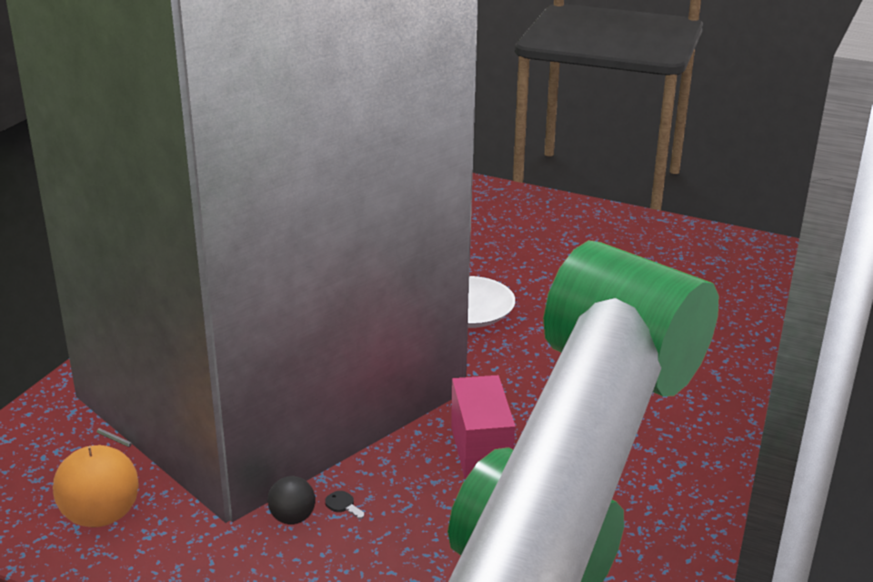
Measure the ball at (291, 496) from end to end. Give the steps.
Actual size ≈ 4.3 cm
Edges: (291, 476), (291, 524)
Apparent size = 524 - 476 = 48 px
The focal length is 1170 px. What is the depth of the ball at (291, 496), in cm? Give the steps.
Depth = focal length * actual size / apparent size = 1170 * 4.3 / 48 = 104.8 cm
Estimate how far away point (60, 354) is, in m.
2.584
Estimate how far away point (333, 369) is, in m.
1.110
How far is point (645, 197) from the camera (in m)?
3.304
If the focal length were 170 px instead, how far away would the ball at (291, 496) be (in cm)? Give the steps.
Depth = focal length * actual size / apparent size = 170 * 4.3 / 48 = 15.2 cm
